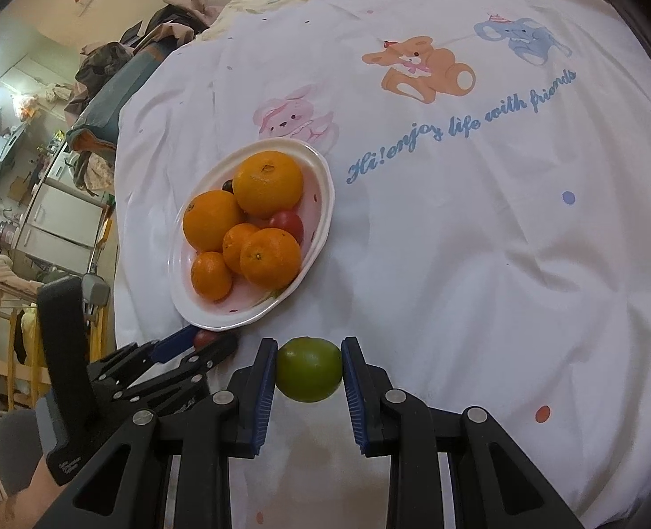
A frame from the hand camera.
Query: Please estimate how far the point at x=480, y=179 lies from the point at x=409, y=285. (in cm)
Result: ~9.8 centimeters
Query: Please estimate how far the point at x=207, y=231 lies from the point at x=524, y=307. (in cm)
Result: ~25.3 centimeters
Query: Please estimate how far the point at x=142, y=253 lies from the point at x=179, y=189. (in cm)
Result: ~10.0 centimeters
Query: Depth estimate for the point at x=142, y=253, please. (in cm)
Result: The depth is 30.2 centimeters.
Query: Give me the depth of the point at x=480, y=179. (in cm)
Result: The depth is 17.2 centimeters.
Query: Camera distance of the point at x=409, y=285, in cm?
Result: It's roughly 16.4 centimeters from the lens.
